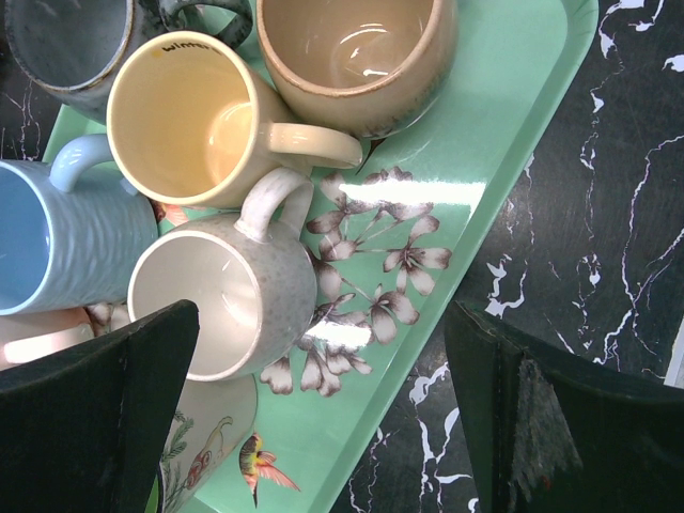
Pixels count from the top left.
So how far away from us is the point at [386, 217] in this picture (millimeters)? 275
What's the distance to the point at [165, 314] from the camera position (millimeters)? 121
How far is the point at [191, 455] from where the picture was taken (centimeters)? 22
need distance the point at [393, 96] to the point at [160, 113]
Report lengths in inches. 5
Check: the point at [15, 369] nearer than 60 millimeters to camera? no
